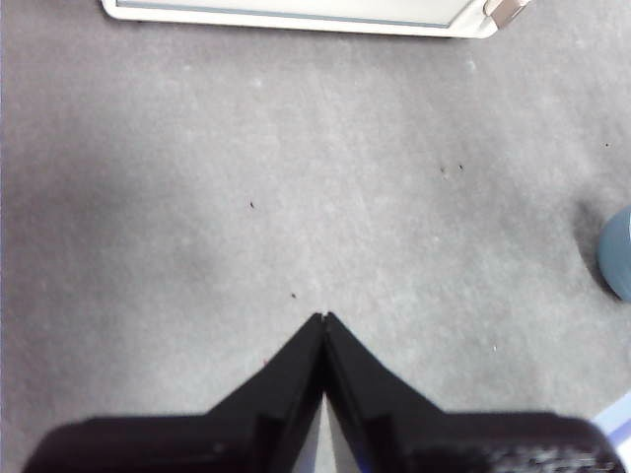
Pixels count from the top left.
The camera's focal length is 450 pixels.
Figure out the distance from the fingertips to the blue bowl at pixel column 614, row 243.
about 42.6 centimetres
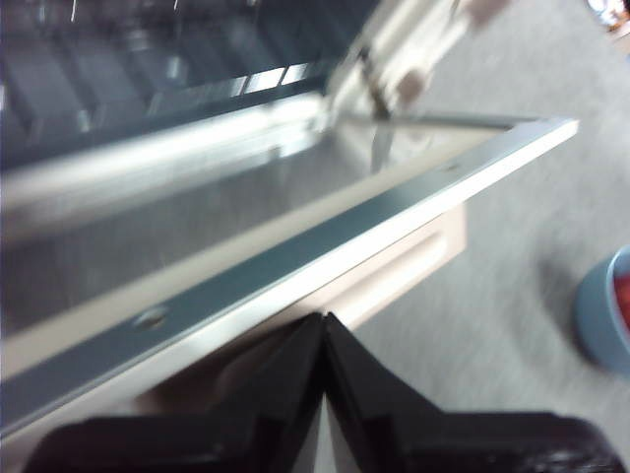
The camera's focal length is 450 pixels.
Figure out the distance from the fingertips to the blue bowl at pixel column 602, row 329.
about 34.3 centimetres
